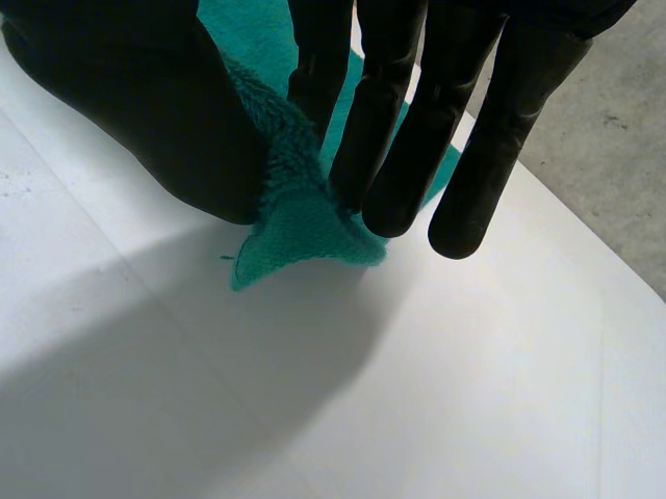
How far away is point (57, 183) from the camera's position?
0.152 m

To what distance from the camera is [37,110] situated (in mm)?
167

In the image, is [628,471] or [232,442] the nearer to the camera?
[232,442]

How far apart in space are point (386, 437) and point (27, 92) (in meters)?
0.205

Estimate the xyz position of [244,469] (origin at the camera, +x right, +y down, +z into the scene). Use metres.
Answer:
(-0.026, 0.068, 0.124)

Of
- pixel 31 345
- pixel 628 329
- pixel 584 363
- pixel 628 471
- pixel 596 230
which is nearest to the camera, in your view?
pixel 31 345

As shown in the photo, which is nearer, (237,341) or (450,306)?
(237,341)

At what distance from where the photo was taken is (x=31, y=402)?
0.107 metres

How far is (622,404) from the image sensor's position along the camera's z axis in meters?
0.281

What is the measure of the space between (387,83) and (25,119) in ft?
0.470

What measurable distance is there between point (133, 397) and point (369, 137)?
0.109 m

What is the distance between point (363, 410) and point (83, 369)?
0.328 feet

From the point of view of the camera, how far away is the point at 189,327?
0.144 m

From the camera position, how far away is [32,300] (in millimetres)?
122

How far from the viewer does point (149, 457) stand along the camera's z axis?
11.3 centimetres

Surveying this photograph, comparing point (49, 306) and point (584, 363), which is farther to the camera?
point (584, 363)

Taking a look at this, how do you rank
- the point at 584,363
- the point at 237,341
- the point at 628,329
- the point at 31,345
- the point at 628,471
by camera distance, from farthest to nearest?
the point at 628,329 → the point at 584,363 → the point at 628,471 → the point at 237,341 → the point at 31,345

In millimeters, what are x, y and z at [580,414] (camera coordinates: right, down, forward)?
(150, 101, 243)

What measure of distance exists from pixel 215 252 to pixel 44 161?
72 mm

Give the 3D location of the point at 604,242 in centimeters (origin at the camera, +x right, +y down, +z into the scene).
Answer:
(36.5, -0.5, 54.0)

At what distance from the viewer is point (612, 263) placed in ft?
1.630

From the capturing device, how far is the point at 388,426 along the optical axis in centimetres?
16.3
